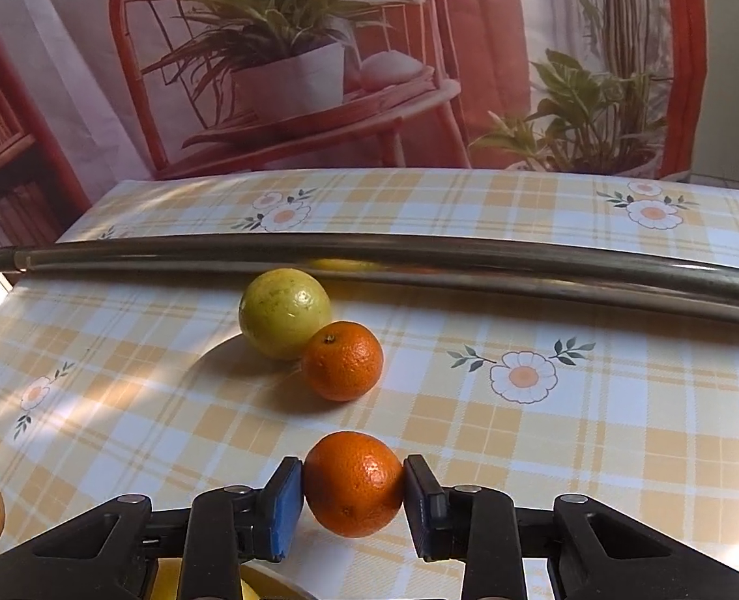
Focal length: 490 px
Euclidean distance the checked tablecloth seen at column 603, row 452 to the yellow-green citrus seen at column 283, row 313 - 15.9 centimetres.
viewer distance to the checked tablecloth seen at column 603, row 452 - 17.7 centimetres.
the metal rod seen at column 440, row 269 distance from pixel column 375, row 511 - 15.2 centimetres.
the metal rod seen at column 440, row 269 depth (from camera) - 25.3 centimetres.
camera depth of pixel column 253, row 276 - 32.0 centimetres.
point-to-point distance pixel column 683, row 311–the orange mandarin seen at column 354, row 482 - 18.5 centimetres.
